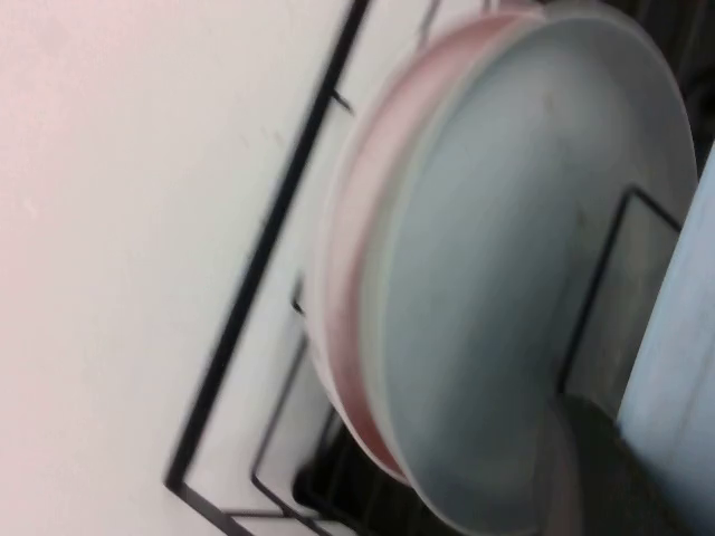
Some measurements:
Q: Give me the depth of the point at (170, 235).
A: 321 millimetres
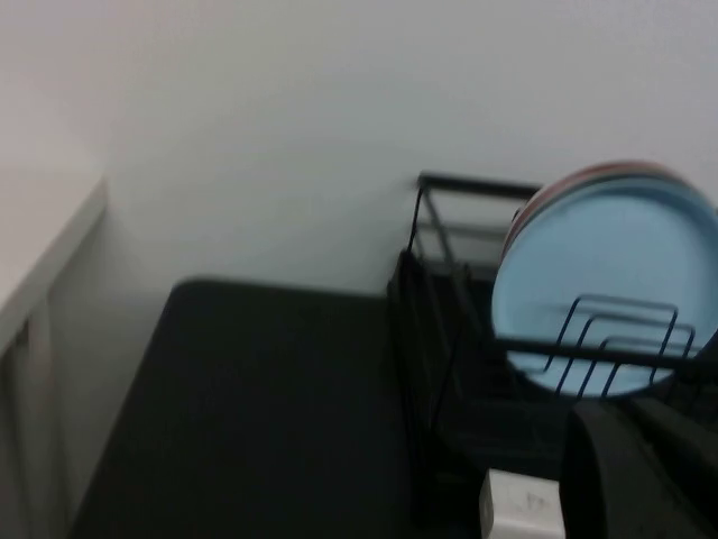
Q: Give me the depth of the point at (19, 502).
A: 813 millimetres
